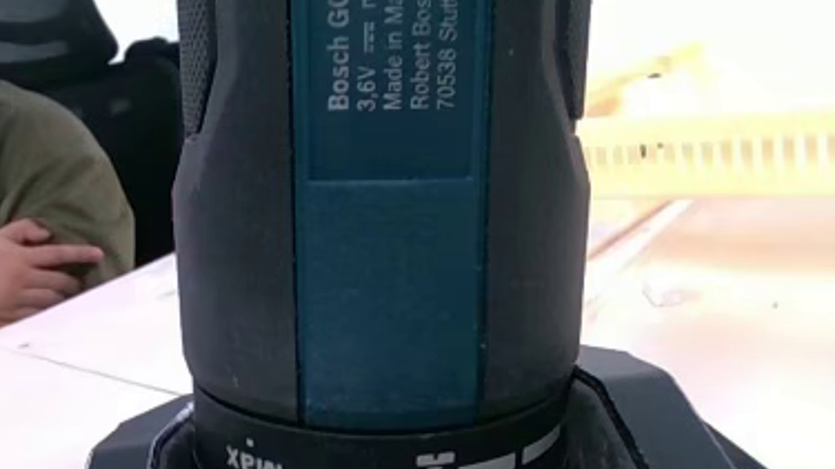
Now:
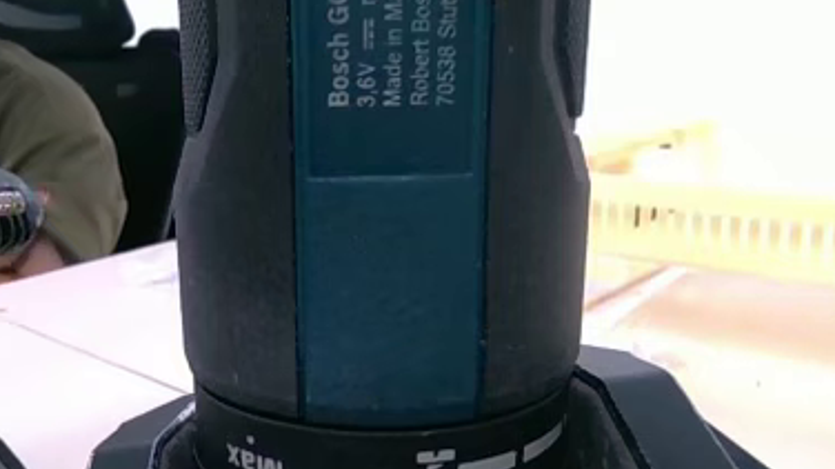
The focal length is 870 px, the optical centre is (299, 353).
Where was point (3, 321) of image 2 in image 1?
[26, 356]
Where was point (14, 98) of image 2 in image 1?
[5, 133]
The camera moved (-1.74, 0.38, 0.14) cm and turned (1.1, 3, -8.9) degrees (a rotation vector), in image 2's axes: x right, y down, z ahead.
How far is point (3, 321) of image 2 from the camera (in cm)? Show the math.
Match in image 1: (26, 356)
Lens distortion: small
With the camera's turn undone = (26, 356) rotated by (-1.1, -3, 8.9) degrees = (-23, 326)
Disparity in x = -23 - 3 = -26 px
Pixels from centre = -23 - 299 = -322 px
Depth = (focal length * move right - pixels from centre * move ahead) / disparity = (870 * (-1.74) - (-322) * 0.14) / (-26) = (-1513.8 - (-45.08)) / (-26) = -1468.72 / (-26) = 56.5 cm
